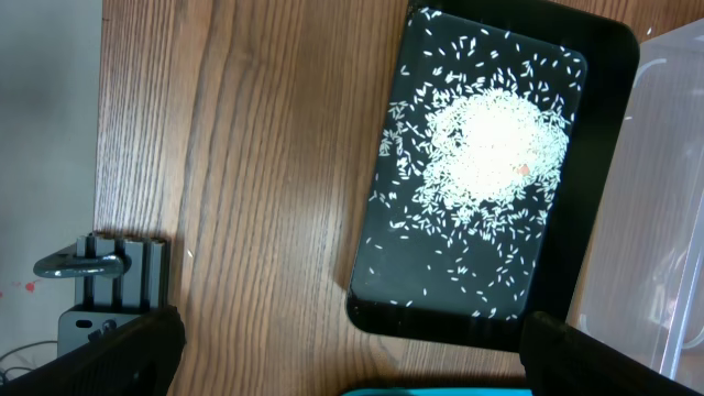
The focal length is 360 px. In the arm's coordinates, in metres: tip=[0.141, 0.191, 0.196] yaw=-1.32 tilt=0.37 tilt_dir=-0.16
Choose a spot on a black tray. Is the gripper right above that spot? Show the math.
Black tray: at (402, 278)
Where the gripper would land: (314, 209)
Offset right in the picture ~ 0.075 m
Offset up in the picture ~ -0.061 m
Picture right, in the arm's axes = (cos(yaw), sin(yaw)) = (cos(-1.32), sin(-1.32)) = (0.248, -0.969)
Picture up, in the arm's axes = (-sin(yaw), cos(yaw)) = (0.969, 0.248)
Move = offset right * picture right + offset up * picture up = 0.075 * (0.248, -0.969) + (-0.061) * (0.969, 0.248) = (-0.041, -0.088) m
Target = tip + move = (0.141, 0.191) + (-0.041, -0.088) = (0.100, 0.103) m
Distance to move = sqrt((-0.041)**2 + (-0.088)**2) = 0.097 m
Lined up (within 0.02 m)? 0.097 >= 0.02, so no
